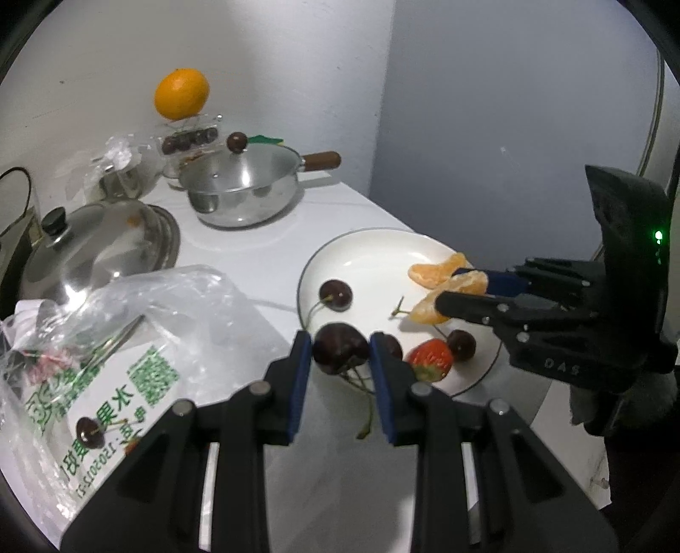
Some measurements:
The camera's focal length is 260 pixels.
depth at the spot at (345, 52) (metres):
0.495
more remote of the spot at (259, 117) and the spot at (305, 186):
spot at (259, 117)
Euclidean the spot at (372, 218)–the spot at (345, 52) (metres):
0.523
the spot at (203, 417) range from camera (metres):
0.064
farther from lens, the spot at (372, 218) or the spot at (196, 209):
spot at (372, 218)
the spot at (232, 78) z-depth (metres):
0.405
true distance the spot at (259, 117) to the spot at (203, 417) (metres):
0.625
